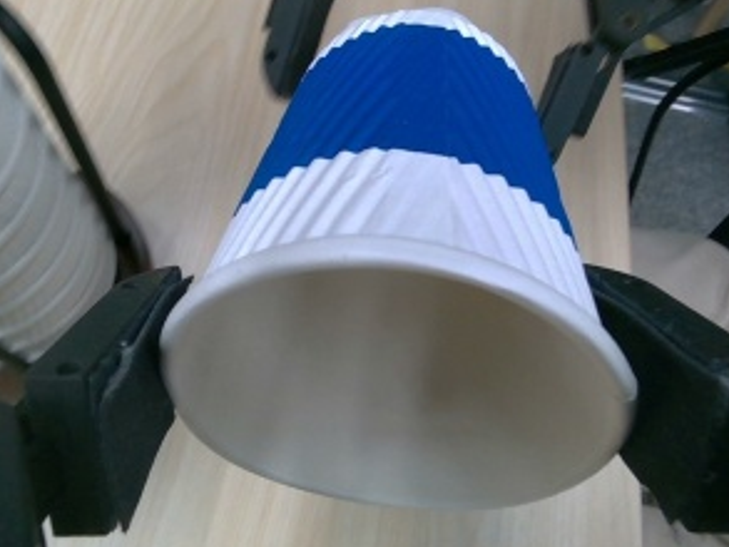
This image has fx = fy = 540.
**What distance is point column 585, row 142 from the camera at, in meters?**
0.314

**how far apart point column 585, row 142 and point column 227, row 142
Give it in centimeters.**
20.0

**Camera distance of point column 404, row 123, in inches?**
2.9

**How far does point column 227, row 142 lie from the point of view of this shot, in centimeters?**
27.1

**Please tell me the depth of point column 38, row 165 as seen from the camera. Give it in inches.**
5.8

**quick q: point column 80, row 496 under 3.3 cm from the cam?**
no

